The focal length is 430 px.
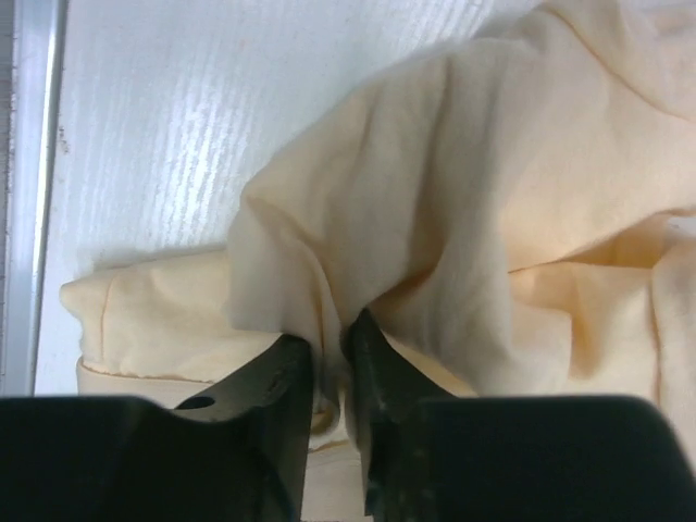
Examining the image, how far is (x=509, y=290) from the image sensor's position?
123 mm

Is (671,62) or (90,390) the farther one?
(90,390)

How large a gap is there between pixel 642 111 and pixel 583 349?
0.069m

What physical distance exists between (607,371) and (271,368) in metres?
0.102

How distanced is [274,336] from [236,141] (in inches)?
2.40

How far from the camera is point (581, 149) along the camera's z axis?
11.5cm

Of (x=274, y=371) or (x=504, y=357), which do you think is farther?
(x=504, y=357)

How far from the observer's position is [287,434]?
81mm

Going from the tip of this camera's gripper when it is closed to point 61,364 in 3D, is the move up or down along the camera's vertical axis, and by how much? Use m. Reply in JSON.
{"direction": "down", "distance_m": 0.019}

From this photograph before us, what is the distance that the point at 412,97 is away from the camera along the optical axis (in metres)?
0.112

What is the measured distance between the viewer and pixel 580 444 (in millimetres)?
31

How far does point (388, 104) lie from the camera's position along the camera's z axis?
0.113 m

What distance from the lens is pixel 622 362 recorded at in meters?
0.129

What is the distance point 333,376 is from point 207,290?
1.90 inches

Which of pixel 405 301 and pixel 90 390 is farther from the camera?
pixel 90 390

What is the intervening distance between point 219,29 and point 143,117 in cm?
3.3

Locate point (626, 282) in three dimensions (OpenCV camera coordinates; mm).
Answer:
(82, 5, 126)

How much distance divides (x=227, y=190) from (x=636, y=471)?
0.121 m

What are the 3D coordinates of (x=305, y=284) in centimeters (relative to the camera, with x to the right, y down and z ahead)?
(-1.3, 0.6, 12.8)

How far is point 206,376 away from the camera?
0.486 ft

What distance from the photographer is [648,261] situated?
0.129m

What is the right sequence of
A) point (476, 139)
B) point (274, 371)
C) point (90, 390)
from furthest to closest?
point (90, 390)
point (476, 139)
point (274, 371)

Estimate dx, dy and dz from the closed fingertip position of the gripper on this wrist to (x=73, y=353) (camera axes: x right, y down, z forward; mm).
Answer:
(-99, 15, 11)

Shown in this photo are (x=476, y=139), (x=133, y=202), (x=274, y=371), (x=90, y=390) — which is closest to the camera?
(x=274, y=371)

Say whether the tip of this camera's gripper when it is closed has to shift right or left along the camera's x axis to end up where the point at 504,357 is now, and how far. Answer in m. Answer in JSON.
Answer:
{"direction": "right", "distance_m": 0.049}

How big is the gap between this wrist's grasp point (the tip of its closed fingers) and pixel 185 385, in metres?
0.058

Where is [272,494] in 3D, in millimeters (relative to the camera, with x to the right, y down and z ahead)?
(-13, 38, 69)
